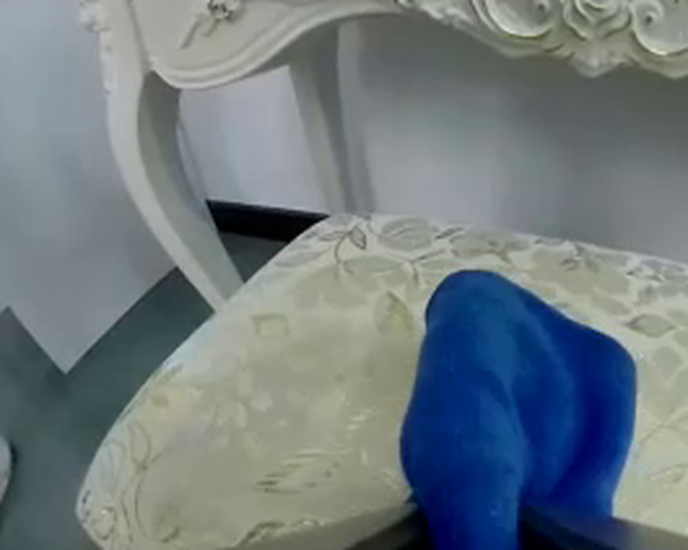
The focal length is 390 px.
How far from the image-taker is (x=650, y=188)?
20.80 inches

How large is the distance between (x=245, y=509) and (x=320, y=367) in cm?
6.1

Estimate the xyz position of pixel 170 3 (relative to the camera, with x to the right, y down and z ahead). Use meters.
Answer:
(-0.147, -0.208, 0.286)

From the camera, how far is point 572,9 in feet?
0.539

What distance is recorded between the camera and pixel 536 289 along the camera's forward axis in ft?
0.558

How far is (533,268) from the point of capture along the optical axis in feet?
0.601

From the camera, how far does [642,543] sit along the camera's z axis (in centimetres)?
5.5

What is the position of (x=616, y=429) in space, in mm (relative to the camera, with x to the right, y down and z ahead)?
(82, 49, 95)

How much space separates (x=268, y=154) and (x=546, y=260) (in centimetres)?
88.3

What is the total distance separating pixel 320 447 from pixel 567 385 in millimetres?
86

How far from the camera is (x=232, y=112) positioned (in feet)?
3.119

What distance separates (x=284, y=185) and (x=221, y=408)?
90.0 cm

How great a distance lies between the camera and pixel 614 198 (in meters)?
0.577

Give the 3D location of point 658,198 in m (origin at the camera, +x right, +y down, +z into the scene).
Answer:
(0.528, -0.148, 0.529)

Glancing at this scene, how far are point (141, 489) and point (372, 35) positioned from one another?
72.9cm

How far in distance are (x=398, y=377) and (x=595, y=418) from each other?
0.074 meters

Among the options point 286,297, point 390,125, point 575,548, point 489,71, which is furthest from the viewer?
point 390,125

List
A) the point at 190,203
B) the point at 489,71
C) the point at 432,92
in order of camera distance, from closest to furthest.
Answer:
the point at 190,203 → the point at 489,71 → the point at 432,92

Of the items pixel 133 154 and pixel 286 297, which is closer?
pixel 286 297

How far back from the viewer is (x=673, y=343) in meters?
0.123

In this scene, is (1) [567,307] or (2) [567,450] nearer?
(2) [567,450]

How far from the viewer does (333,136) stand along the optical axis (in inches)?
28.11

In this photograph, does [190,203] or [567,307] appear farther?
[190,203]
